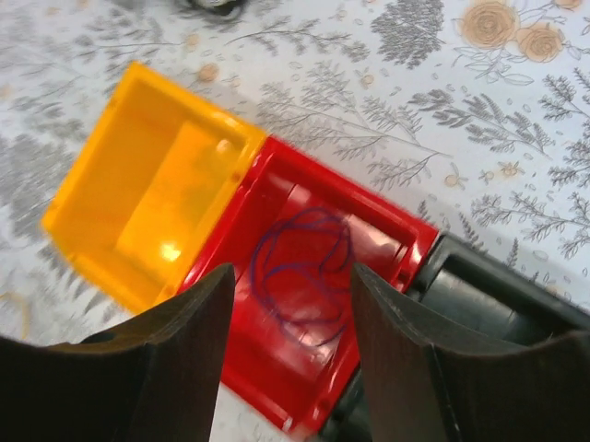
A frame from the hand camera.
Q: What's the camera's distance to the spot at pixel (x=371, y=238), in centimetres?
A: Approx. 28.5 centimetres.
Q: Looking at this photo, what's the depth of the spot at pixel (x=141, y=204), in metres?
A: Approx. 0.333 metres.
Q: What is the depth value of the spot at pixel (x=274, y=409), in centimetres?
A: Approx. 25.4 centimetres.
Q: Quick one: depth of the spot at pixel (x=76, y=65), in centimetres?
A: Approx. 36.5 centimetres.
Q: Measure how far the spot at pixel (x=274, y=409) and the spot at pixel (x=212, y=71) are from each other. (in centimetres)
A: Approx. 28.9 centimetres.
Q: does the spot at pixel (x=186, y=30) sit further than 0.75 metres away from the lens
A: No.
